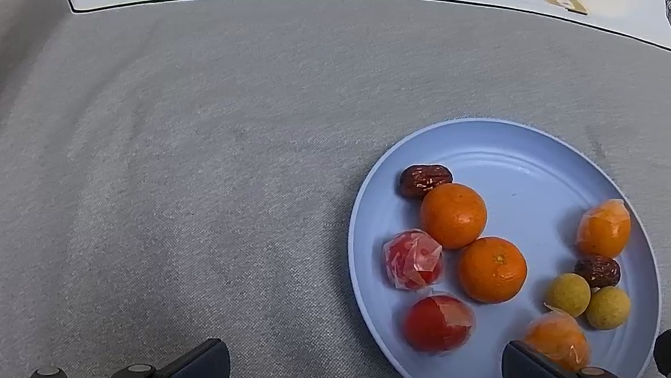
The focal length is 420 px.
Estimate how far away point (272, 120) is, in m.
0.281
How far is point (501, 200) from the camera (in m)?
0.267
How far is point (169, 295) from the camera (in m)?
0.213
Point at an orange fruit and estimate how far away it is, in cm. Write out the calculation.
Location: (451, 214)
Edge pixels: (428, 191), (478, 236)
Span in pixels = sqrt((478 - 428)^2 + (236 - 191)^2) = 67 px
Physical span: about 3.7 cm
Distance from the camera = focal length * physical span / span in pixels = 420 * 3.7 / 67 = 23.2 cm
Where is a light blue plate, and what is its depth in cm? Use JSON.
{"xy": [536, 187], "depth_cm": 27.4}
